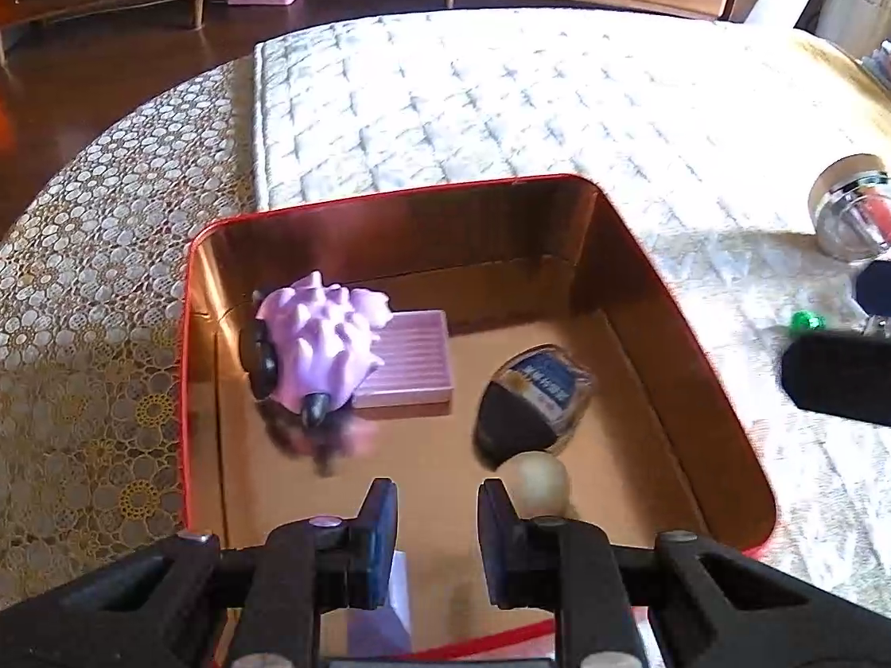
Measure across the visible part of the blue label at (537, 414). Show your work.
Actual size ≈ 4.0 cm
Edge pixels: (485, 387), (573, 433)
Apparent size = √((573 - 485)² + (433 - 387)²) = 99 px
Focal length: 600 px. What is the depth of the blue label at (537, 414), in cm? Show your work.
Depth = focal length · actual size / apparent size = 600 · 4.0 / 99 = 24.2 cm
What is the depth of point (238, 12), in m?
1.63
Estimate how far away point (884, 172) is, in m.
0.28
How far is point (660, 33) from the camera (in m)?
0.53
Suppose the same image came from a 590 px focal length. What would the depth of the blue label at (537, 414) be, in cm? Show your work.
Depth = focal length · actual size / apparent size = 590 · 4.0 / 99 = 23.8 cm
